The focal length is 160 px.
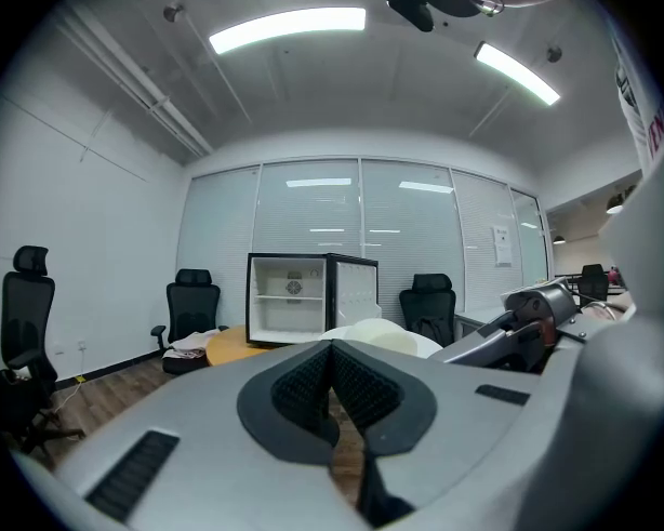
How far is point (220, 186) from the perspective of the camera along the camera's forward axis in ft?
5.207

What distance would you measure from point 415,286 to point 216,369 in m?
1.423

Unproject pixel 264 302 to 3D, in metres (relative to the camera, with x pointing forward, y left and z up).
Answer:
(0.894, 0.391, -0.215)

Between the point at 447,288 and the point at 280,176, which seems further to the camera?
the point at 280,176

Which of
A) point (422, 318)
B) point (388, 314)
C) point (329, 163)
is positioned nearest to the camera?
point (422, 318)

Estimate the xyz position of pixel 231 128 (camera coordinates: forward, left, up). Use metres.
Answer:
(1.664, 1.416, 1.946)

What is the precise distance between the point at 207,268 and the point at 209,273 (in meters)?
0.202

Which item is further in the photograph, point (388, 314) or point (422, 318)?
point (388, 314)

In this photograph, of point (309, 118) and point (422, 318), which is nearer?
point (422, 318)

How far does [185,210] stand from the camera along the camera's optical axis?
158.2cm

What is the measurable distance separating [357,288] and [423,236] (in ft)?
3.441

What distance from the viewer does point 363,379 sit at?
74 mm

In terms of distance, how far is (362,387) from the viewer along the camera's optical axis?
0.074 metres

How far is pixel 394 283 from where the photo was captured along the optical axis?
1421mm

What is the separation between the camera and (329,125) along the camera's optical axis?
1599 millimetres

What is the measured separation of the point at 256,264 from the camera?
2.592 ft

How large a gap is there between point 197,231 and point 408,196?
2.346 metres

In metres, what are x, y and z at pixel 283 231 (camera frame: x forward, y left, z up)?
(1.501, 0.459, 0.320)

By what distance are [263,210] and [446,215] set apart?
6.182 ft

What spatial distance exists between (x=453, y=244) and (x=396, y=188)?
0.818m

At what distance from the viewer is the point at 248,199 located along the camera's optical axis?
1.551 metres

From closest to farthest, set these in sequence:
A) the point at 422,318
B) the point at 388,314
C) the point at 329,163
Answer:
the point at 422,318 < the point at 388,314 < the point at 329,163

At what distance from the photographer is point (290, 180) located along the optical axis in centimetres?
155.7
